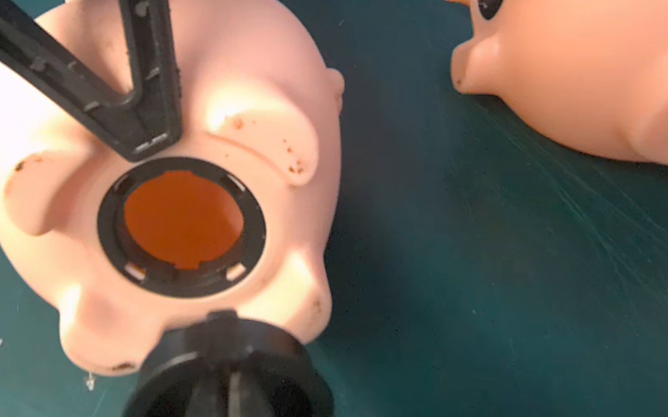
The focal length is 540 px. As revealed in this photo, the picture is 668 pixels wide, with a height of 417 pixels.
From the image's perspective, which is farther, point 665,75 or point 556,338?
point 556,338

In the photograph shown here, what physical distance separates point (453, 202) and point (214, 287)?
0.104m

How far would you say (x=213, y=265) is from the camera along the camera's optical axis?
0.152 m

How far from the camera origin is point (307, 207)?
5.79 inches

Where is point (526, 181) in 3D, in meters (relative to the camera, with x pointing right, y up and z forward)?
(0.068, 0.012, 0.224)

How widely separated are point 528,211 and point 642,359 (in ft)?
0.166

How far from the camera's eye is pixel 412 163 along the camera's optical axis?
0.230 metres

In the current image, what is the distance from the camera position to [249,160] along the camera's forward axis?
133 mm

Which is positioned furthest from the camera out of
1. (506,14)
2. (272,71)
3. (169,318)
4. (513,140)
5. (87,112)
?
(513,140)

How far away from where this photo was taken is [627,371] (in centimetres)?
18.9

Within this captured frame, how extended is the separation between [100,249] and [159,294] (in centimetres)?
2.1

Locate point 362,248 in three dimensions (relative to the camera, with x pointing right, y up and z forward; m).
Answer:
(0.009, -0.012, 0.212)

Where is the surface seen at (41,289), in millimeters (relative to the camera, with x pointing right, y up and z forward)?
(-80, -21, 143)

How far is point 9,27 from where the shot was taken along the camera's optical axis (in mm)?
96

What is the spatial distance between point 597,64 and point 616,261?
2.58 inches

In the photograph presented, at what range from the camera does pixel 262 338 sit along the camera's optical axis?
94 mm

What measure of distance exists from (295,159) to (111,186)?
4.6 centimetres

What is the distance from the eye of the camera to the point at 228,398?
3.78 inches

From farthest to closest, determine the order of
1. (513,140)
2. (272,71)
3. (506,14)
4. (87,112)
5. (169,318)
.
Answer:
(513,140), (506,14), (169,318), (272,71), (87,112)

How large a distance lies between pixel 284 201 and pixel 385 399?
0.242 ft

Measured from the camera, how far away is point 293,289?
153mm

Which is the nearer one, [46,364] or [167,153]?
[167,153]

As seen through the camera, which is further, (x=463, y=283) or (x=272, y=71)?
(x=463, y=283)
